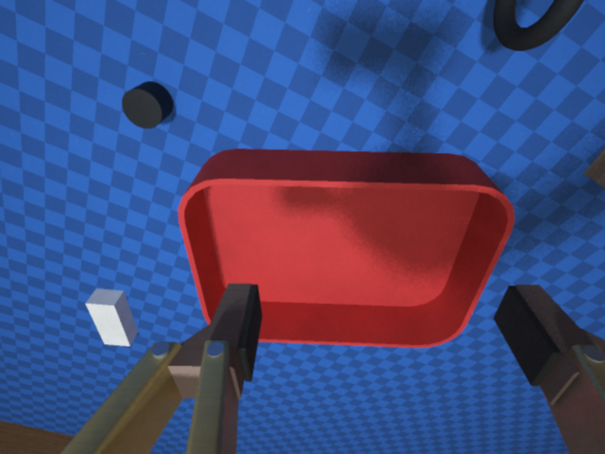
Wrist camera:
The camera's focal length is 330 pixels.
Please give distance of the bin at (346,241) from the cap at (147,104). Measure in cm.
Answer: 19.2 cm
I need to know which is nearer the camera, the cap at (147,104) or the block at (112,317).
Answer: The cap
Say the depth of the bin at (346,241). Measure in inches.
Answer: 11.9 in
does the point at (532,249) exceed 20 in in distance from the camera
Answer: No
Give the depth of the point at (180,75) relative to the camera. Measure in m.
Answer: 0.226 m
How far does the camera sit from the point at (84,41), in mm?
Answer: 216 mm
